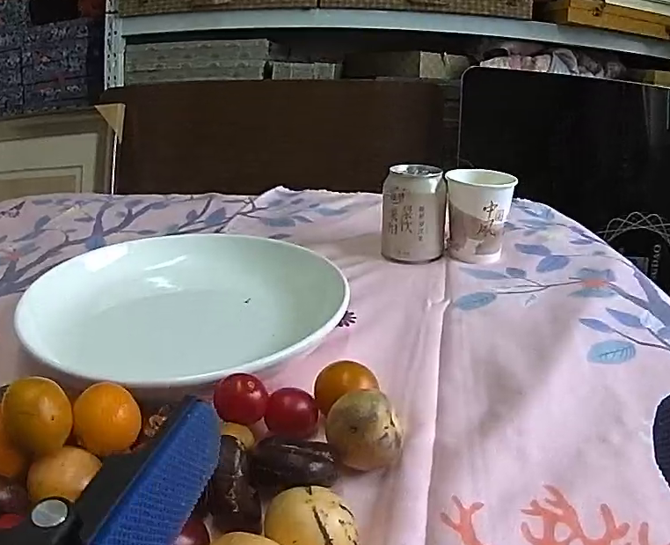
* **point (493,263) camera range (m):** 0.52
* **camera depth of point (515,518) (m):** 0.22
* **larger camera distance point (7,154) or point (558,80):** point (7,154)
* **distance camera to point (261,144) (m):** 1.30
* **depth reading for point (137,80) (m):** 1.33
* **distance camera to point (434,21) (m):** 1.21
